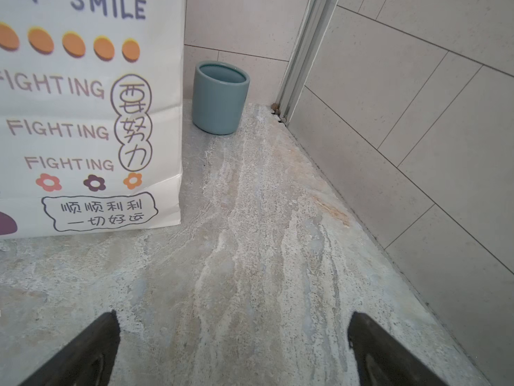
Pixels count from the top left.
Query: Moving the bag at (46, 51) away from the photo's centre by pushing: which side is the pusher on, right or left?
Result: right
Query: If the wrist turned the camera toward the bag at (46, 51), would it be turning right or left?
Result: left
